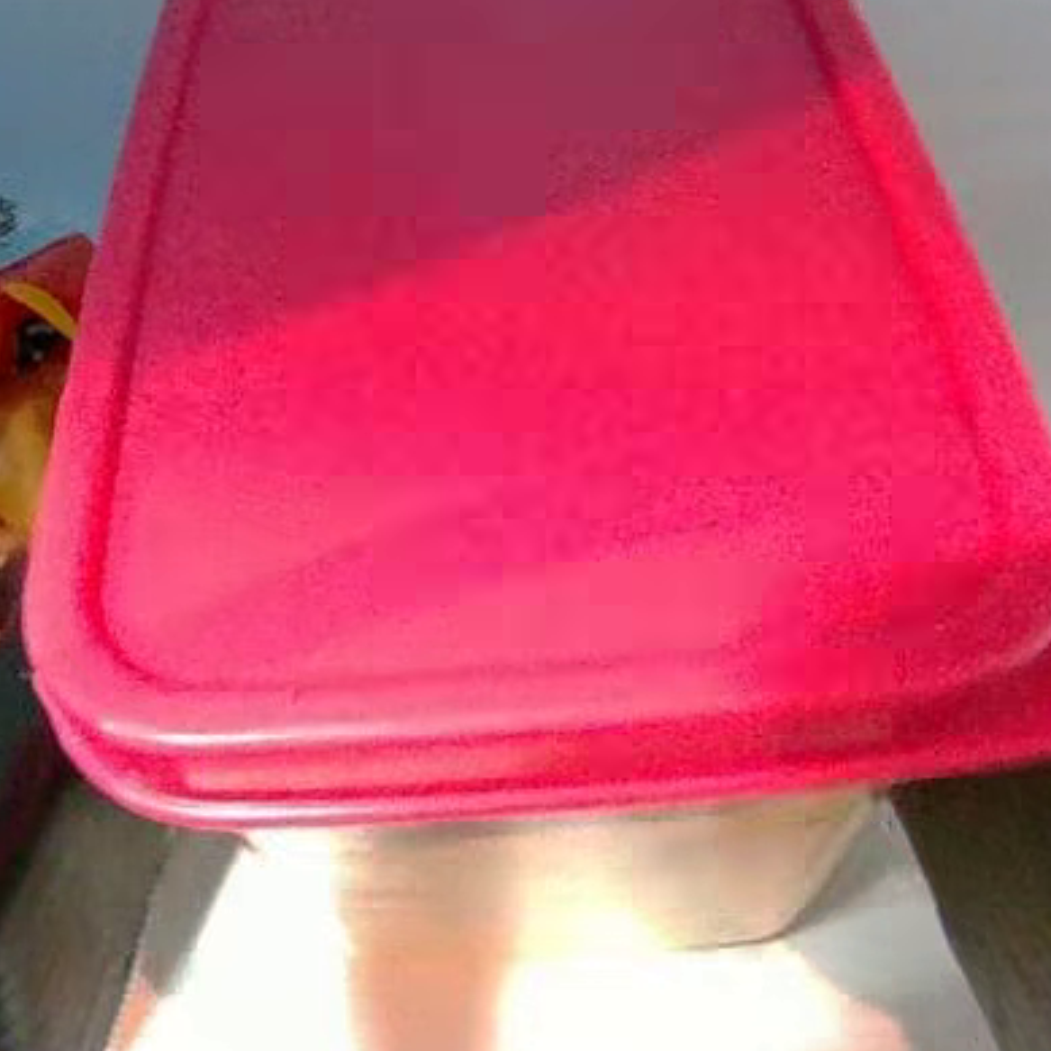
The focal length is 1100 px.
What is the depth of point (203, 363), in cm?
7.2
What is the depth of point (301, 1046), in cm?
10.3
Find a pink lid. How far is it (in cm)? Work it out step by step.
Location: (552, 436)
Edges: (66, 399), (990, 304)
Size in pixels = √((990 − 66)² + (399 − 304)²) = 929 px
Physical size ≈ 6.0 cm
Distance = focal length × physical size / size in pixels = 1100 × 6.0 / 929 = 7.1 cm
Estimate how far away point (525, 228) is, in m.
0.077
